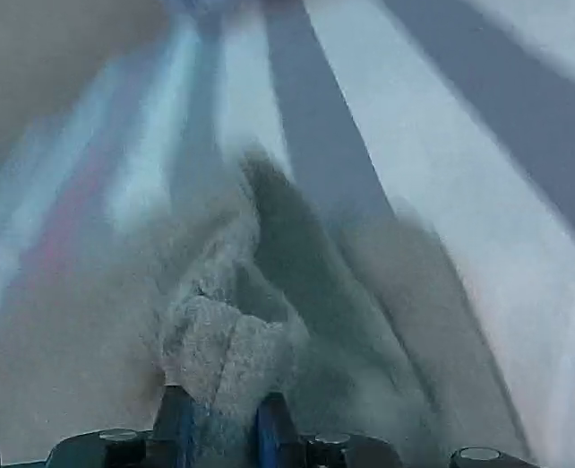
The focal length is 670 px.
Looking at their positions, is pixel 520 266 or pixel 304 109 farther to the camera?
pixel 304 109

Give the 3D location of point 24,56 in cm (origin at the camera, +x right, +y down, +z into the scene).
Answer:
(-65.8, -45.3, 156.3)

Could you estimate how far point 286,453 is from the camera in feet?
0.323

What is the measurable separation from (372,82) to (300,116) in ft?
0.183

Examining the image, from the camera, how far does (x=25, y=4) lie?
1.510m

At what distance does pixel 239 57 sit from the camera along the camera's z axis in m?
0.650

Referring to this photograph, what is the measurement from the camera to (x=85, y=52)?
1.572 m

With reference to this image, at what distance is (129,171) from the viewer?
60.5 cm

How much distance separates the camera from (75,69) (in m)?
1.589

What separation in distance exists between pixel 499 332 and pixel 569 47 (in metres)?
0.161

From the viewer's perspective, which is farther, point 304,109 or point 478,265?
point 304,109

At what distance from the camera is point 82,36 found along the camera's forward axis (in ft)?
5.102

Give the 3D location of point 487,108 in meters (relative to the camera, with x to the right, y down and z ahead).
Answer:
(0.092, -0.058, 0.294)

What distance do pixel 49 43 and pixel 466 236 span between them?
1.543 m

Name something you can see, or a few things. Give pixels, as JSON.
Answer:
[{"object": "pants", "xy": [226, 344]}]

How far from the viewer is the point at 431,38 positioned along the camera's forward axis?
1.276 feet

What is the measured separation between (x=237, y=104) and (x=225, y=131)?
0.040 metres

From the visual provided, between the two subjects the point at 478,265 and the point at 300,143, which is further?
the point at 300,143
